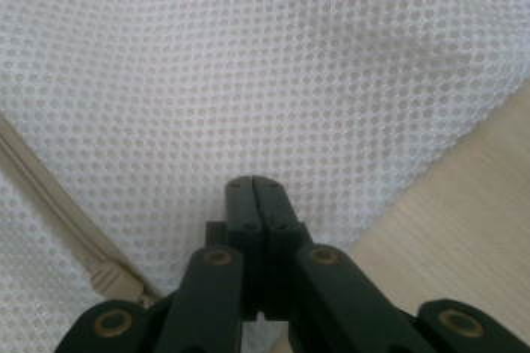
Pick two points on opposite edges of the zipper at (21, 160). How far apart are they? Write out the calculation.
True size ≈ 1.2 cm
Endpoints: (4, 176), (33, 151)
Size in the image = √((33 − 4)² + (176 − 151)²) = 38 px
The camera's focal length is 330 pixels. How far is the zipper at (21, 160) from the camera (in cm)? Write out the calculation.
Depth = focal length × true size ÷ size in the image = 330 × 1.2 ÷ 38 = 10.4 cm
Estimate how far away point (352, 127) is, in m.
0.102
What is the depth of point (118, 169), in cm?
10.4
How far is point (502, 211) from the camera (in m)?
0.110
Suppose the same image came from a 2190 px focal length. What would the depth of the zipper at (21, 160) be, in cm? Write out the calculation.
Depth = focal length × true size ÷ size in the image = 2190 × 1.2 ÷ 38 = 69.2 cm
